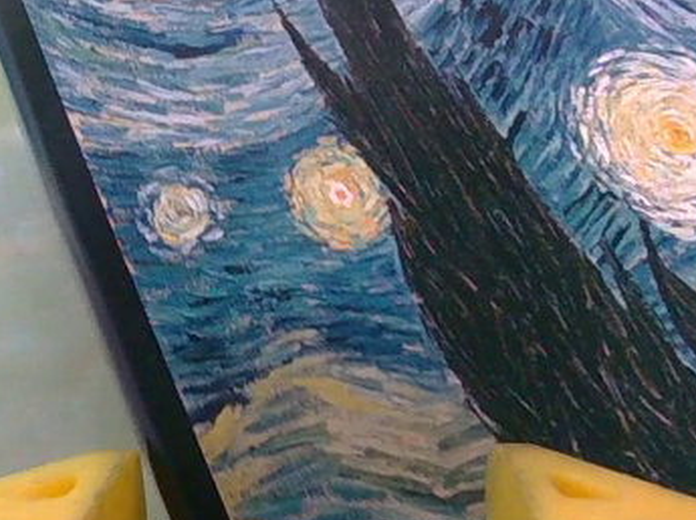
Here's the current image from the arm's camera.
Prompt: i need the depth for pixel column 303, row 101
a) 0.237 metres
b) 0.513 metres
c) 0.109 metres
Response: c)

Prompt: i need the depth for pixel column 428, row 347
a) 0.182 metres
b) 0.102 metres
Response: b)

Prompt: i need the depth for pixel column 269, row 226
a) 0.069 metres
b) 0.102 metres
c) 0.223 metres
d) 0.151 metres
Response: b)

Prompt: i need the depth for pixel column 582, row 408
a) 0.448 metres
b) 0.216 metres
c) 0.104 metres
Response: c)

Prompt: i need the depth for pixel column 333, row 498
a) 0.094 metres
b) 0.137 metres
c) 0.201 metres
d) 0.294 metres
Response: a)

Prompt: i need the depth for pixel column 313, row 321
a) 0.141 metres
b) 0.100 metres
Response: b)

